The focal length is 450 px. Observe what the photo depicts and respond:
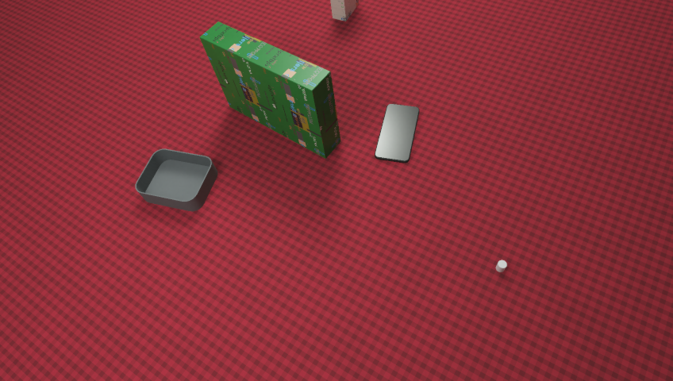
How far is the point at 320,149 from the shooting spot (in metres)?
0.98

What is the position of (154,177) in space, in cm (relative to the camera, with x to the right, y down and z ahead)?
(-40.9, -2.9, 101.6)

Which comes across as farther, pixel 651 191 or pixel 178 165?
pixel 178 165

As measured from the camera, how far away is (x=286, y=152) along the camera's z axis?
102.1 centimetres

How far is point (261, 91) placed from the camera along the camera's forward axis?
94.6cm

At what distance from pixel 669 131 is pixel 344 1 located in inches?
31.83

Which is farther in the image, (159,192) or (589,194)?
(159,192)

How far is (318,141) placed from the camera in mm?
958

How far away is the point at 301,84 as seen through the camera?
83.1cm

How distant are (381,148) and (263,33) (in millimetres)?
521

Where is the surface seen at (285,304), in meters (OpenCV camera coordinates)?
(-0.094, 0.210, 0.834)

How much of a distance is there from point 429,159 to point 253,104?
0.41m

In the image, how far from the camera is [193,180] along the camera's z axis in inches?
39.40

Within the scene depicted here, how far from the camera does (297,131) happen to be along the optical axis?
3.226ft

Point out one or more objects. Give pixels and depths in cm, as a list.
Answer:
- phone (397,133): 100.7 cm
- tray (177,179): 100.6 cm
- box (274,88): 90.0 cm

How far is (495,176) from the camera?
36.72 inches

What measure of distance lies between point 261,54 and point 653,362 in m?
0.86
